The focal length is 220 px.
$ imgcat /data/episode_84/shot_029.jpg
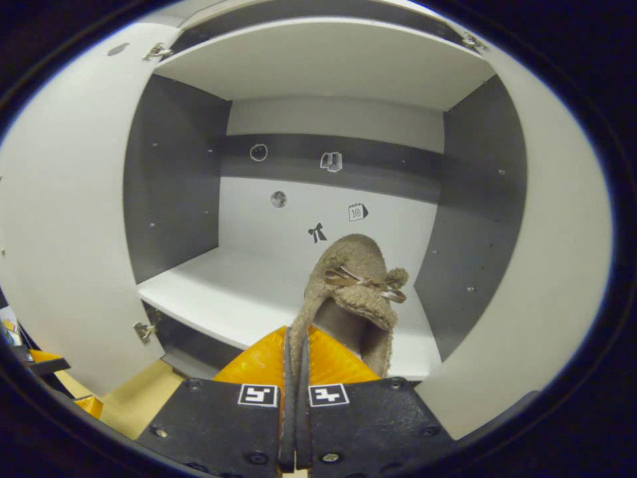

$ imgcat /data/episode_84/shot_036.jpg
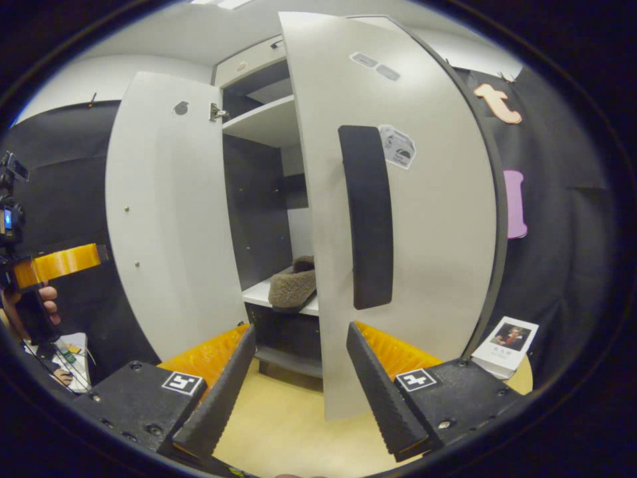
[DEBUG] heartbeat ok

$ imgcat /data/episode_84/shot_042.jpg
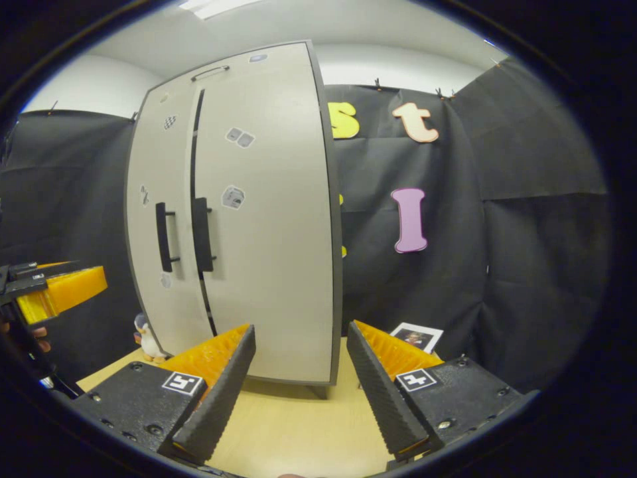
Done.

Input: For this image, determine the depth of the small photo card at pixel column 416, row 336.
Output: approx. 50.0 centimeters
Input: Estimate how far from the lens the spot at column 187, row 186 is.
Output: approx. 32.2 centimeters
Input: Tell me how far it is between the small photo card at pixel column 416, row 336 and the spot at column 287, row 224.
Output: approx. 50.8 centimeters
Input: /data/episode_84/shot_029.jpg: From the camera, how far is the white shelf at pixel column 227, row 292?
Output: approx. 33.0 centimeters
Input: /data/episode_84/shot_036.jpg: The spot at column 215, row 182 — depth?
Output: approx. 39.1 centimeters
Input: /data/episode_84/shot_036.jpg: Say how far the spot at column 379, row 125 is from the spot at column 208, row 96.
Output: approx. 42.0 centimeters
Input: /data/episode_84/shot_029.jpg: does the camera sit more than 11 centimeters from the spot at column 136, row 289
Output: yes
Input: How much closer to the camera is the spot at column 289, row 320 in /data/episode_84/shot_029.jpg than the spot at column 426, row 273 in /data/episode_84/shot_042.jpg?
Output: 49.2 centimeters
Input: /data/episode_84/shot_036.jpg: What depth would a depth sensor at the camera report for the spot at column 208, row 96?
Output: approx. 34.8 centimeters
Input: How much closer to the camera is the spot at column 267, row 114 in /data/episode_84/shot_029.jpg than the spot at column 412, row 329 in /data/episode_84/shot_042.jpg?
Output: 13.6 centimeters
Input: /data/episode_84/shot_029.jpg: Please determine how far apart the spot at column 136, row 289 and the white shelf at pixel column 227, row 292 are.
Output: approx. 16.7 centimeters
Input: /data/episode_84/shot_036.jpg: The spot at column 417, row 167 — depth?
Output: approx. 22.1 centimeters
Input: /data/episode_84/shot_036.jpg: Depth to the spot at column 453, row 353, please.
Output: approx. 23.4 centimeters
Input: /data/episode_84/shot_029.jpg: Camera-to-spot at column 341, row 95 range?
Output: approx. 36.2 centimeters
